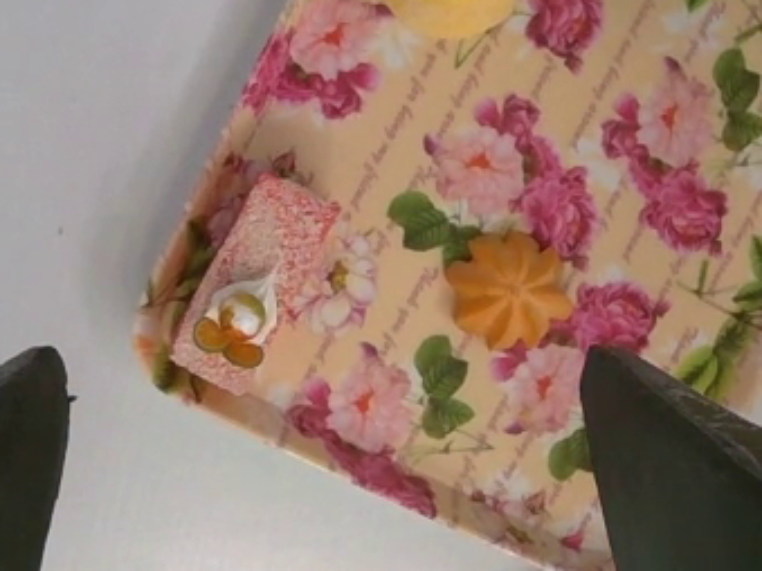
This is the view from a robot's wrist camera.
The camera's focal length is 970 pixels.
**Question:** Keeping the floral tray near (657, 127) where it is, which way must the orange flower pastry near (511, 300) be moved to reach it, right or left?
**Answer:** right

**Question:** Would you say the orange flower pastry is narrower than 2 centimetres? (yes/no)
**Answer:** no

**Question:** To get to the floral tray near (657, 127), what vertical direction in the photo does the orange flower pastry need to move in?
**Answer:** up

